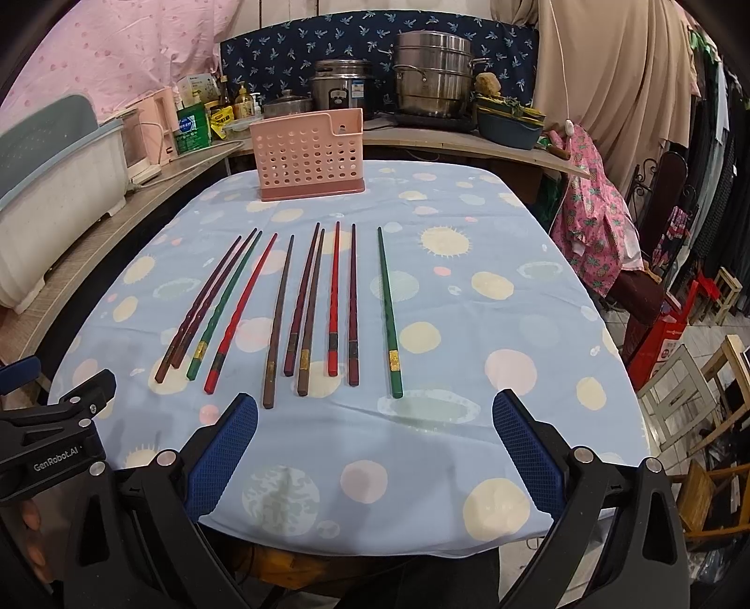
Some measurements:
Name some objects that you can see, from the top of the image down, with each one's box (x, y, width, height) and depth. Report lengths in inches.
1. silver rice cooker: [310, 59, 63, 60]; 30.2 in
2. pink plastic basket: [250, 108, 115, 93]; 16.3 in
3. pink floral garment: [549, 125, 78, 171]; 30.0 in
4. red chopstick: [328, 222, 12, 155]; 9.2 in
5. red chopstick: [348, 223, 12, 163]; 8.7 in
6. red chopstick: [284, 223, 36, 154]; 8.9 in
7. green chopstick: [378, 227, 25, 171]; 8.4 in
8. red chopstick: [171, 229, 86, 140]; 8.8 in
9. brown chopstick: [298, 229, 26, 167]; 8.3 in
10. green chopstick: [186, 230, 76, 151]; 9.1 in
11. red chopstick: [204, 233, 74, 161]; 8.3 in
12. brown chopstick: [262, 235, 32, 174]; 8.0 in

